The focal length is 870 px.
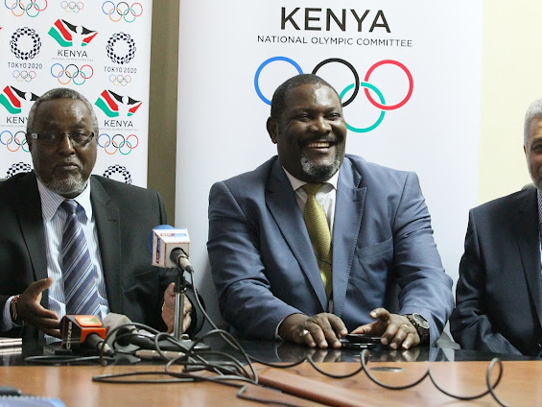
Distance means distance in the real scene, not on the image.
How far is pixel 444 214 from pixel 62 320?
7.28ft

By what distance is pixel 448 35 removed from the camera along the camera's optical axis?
13.2 feet

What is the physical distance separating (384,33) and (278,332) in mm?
1691

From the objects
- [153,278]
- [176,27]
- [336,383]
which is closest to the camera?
[336,383]

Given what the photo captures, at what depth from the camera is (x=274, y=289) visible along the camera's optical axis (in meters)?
3.46

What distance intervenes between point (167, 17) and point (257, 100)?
850mm

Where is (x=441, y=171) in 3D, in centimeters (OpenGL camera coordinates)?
(80, 15, -406)

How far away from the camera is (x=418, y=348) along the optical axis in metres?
2.69

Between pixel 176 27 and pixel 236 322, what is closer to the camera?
pixel 236 322

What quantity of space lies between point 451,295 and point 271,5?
1.56 m

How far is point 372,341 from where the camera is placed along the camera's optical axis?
2758 mm

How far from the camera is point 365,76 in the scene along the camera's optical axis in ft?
13.2

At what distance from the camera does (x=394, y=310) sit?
141 inches

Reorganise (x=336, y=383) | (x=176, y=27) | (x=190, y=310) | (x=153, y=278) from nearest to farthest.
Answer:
(x=336, y=383) → (x=190, y=310) → (x=153, y=278) → (x=176, y=27)

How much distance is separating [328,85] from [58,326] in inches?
64.5

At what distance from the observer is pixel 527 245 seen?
3.66 meters

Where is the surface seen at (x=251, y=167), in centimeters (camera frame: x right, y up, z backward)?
(-9, 16, -400)

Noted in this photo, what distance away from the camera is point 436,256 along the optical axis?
11.6ft

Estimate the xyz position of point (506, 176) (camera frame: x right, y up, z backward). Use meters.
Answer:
(1.28, 0.15, -4.69)

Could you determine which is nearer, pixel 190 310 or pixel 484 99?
pixel 190 310

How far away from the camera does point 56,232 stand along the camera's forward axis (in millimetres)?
3437

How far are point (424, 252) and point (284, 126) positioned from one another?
2.70 ft

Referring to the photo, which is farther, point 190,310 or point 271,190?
point 271,190
